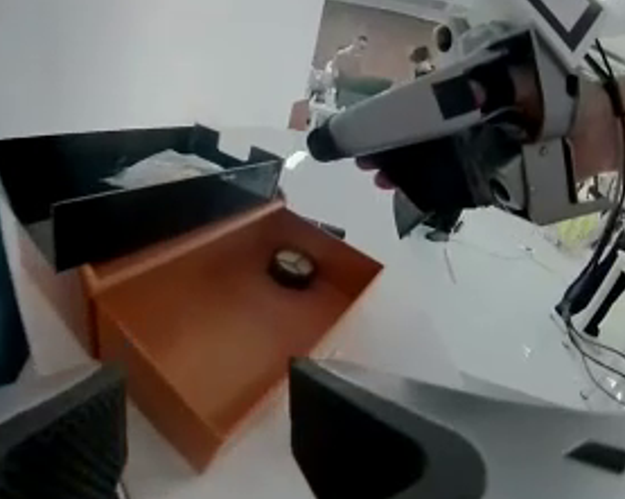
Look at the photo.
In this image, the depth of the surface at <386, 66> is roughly 441.0 centimetres.
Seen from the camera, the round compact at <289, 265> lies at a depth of 35.3 centimetres.
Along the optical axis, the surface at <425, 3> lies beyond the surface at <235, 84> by 320.2 centimetres.
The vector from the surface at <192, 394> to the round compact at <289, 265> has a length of 16.6 centimetres.
